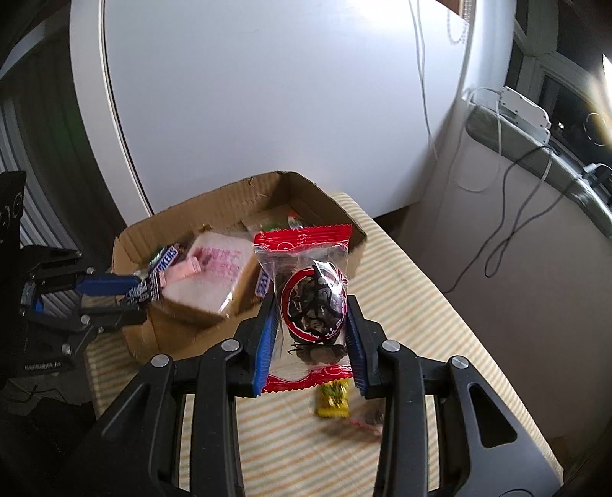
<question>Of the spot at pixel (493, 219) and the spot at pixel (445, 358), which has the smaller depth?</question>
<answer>spot at pixel (445, 358)</answer>
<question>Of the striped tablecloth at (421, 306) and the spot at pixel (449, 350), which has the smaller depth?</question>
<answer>spot at pixel (449, 350)</answer>
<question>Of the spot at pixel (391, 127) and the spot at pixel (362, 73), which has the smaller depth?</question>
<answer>spot at pixel (362, 73)</answer>
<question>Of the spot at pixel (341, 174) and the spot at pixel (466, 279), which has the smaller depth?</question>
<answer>spot at pixel (341, 174)</answer>
